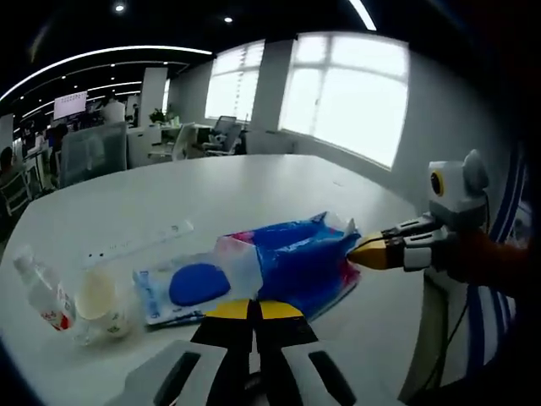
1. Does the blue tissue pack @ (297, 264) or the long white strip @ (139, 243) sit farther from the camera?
The long white strip
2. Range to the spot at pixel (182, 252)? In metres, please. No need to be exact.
Approx. 0.34 m
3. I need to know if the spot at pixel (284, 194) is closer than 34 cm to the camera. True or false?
False
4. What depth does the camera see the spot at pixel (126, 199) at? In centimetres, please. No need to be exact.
Approx. 47 cm
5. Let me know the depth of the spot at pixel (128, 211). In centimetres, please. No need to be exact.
Approx. 42 cm
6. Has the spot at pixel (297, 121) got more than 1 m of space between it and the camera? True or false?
True
